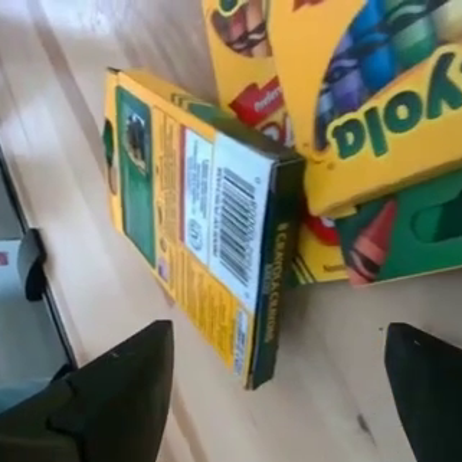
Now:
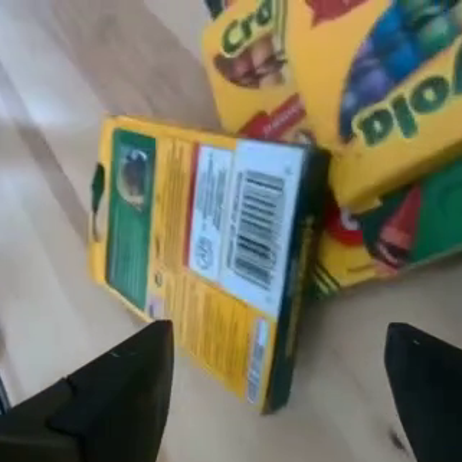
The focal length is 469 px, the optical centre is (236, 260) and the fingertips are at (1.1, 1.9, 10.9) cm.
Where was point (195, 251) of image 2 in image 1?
[188, 230]
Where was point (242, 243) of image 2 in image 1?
[224, 237]
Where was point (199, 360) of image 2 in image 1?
[197, 328]
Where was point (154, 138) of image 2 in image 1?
[149, 108]
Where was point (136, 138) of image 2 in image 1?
[135, 102]
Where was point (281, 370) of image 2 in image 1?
[261, 354]
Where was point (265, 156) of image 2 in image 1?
[239, 157]
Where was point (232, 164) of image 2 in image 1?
[212, 158]
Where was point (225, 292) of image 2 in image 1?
[213, 277]
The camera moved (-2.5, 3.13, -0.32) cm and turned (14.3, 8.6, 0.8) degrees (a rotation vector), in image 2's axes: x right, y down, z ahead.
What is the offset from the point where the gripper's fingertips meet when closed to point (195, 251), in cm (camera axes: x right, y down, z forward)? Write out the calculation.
In image 1: (188, 230)
Lens distortion: small
Without the rotation = (188, 230) rotated by (-14.3, -8.6, -0.8) degrees = (114, 350)
Disparity in y = 350 − 251 = 99 px
Pixels from centre = 350 − 260 = 90 px
Depth = (focal length × move down − pixels from centre × move ahead) ÷ disparity = (469 × 3.13 − 90 × (-0.32)) ÷ 99 = (1467.97 − (-28.8)) ÷ 99 = 1496.77 ÷ 99 = 15.1 cm
Right of the camera = (x − centre x) × depth ÷ focal length = (195 − 236) × 15.1 ÷ 469 = -1.3 cm
Down from the camera = (y − centre y) × depth ÷ focal length = (251 − 260) × 15.1 ÷ 469 = -0.3 cm
From the fingertips = (right, down, depth) − fingertips = (-1.3, -0.3, 15.1) − (1.1, 1.9, 10.9) = (-2.4, -2.2, 4.2) cm
Between the fingers? no
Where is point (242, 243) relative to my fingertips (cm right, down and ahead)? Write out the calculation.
In image 1: (224, 237)
Lens distortion: small
Without the rotation = (224, 237) rotated by (-14.3, -8.6, -0.8) degrees = (152, 357)
Disparity in y = 357 − 243 = 114 px
Pixels from centre = 357 − 260 = 97 px
Depth = (focal length × move down − pixels from centre × move ahead) ÷ disparity = (469 × 3.13 − 97 × (-0.32)) ÷ 114 = (1467.97 − (-31.04)) ÷ 114 = 1499.01 ÷ 114 = 13.1 cm
Right of the camera = (x − centre x) × depth ÷ focal length = (242 − 236) × 13.1 ÷ 469 = 0.2 cm
Down from the camera = (y − centre y) × depth ÷ focal length = (243 − 260) × 13.1 ÷ 469 = -0.5 cm
From the fingertips = (right, down, depth) − fingertips = (0.2, -0.5, 13.1) − (1.1, 1.9, 10.9) = (-0.9, -2.4, 2.2) cm
Between the fingers? no
